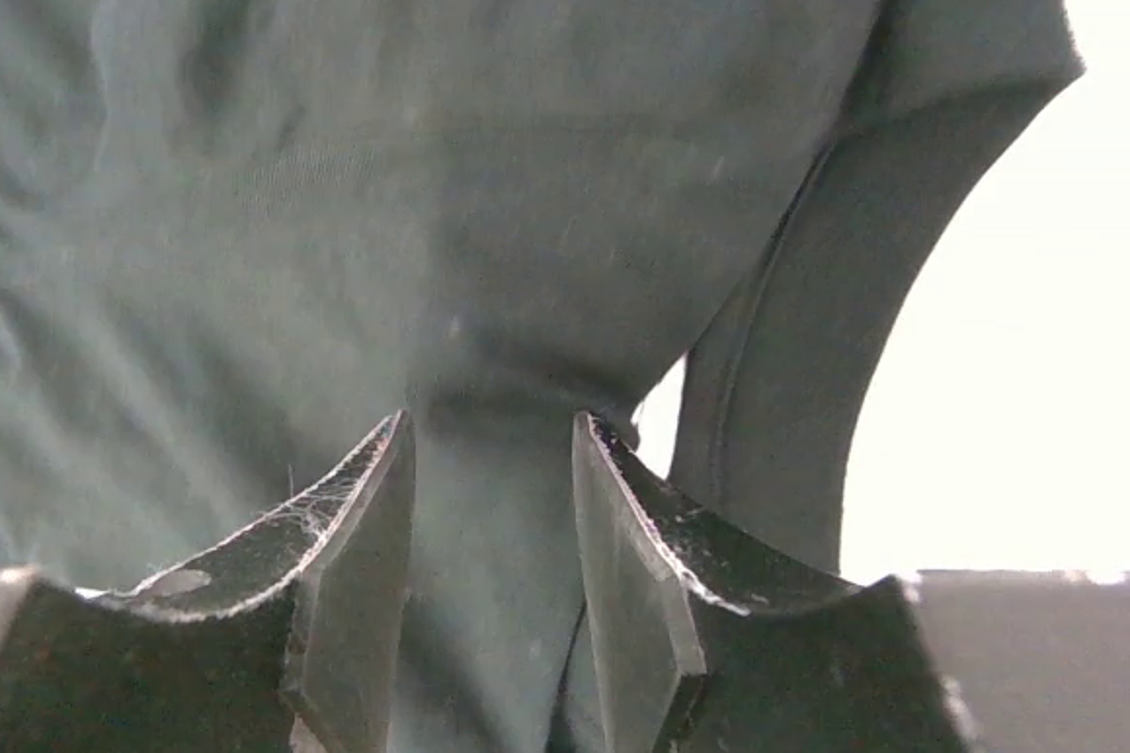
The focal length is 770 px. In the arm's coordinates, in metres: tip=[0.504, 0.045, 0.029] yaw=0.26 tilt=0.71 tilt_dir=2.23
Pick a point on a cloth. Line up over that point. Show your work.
Cloth: at (274, 153)
Spot straight below the gripper: (510, 417)
Offset right in the image ≈ -0.052 m
Offset up in the image ≈ 0.054 m
Image right, in the arm's axes = (cos(yaw), sin(yaw)) = (cos(0.26), sin(0.26)) = (0.966, 0.257)
Image up, in the arm's axes = (-sin(yaw), cos(yaw)) = (-0.257, 0.966)
Move = offset right · image right + offset up · image up = -0.052 · (0.966, 0.257) + 0.054 · (-0.257, 0.966) = (-0.064, 0.039) m
Goal = tip + move = (0.504, 0.045) + (-0.064, 0.039) = (0.440, 0.084) m
Length of the move = √((-0.064)² + 0.039²) = 0.075 m
Lined up already (within 0.02 m)? 0.075 ≥ 0.02, so no
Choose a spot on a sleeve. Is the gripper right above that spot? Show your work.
Sleeve: at (970, 53)
Spot straight below the gripper: (510, 417)
Offset right in the image ≈ 0.078 m
Offset up in the image ≈ 0.069 m
Image right, in the arm's axes = (cos(yaw), sin(yaw)) = (cos(0.26), sin(0.26)) = (0.966, 0.257)
Image up, in the arm's axes = (-sin(yaw), cos(yaw)) = (-0.257, 0.966)
Move = offset right · image right + offset up · image up = 0.078 · (0.966, 0.257) + 0.069 · (-0.257, 0.966) = (0.058, 0.087) m
Goal = tip + move = (0.504, 0.045) + (0.058, 0.087) = (0.562, 0.132) m
Length of the move = √(0.058² + 0.087²) = 0.105 m
Lined up (within 0.02 m)? 0.105 ≥ 0.02, so no
